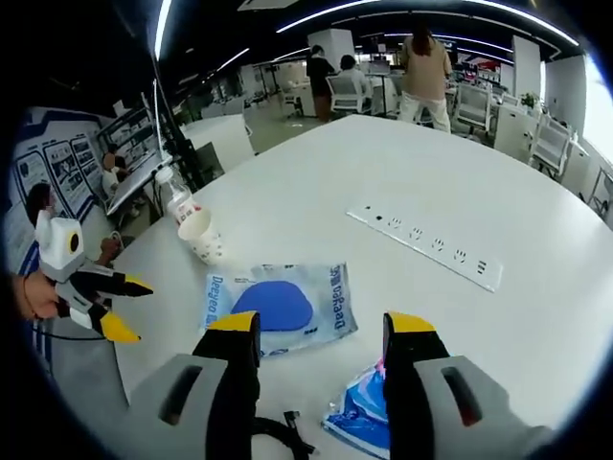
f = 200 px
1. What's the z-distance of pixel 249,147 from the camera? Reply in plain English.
I'd estimate 193.1 cm.
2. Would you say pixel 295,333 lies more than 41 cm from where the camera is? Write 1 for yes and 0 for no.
0
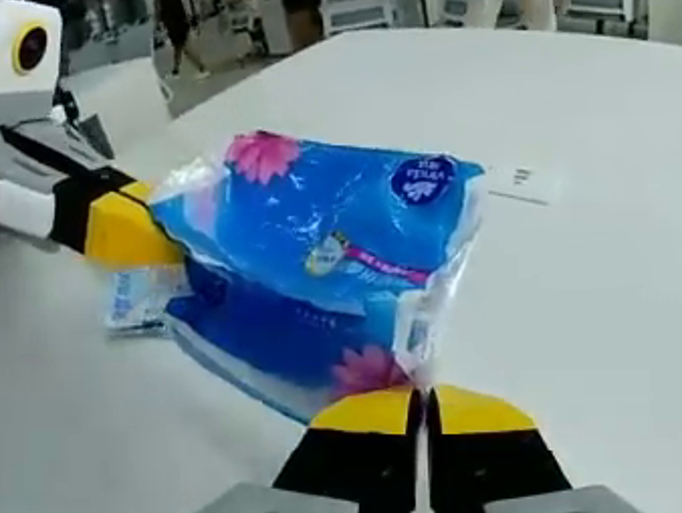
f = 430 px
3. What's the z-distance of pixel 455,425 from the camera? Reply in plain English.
I'd estimate 8.8 cm.
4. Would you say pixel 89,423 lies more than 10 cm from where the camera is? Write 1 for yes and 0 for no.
1
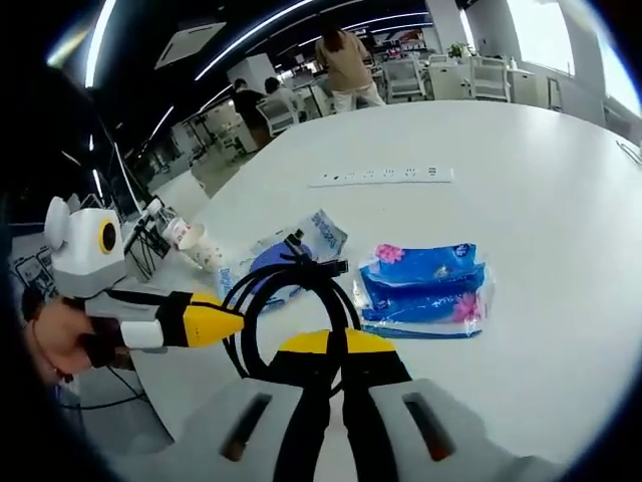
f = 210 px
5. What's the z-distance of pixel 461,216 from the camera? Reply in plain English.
I'd estimate 25.6 cm.
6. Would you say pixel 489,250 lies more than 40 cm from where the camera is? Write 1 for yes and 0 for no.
0
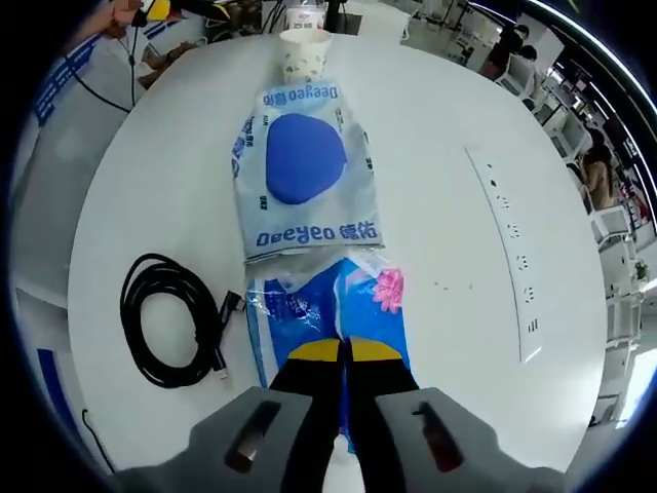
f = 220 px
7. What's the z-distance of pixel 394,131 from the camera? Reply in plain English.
I'd estimate 23.4 cm.
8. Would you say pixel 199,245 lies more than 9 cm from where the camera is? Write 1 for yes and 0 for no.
1
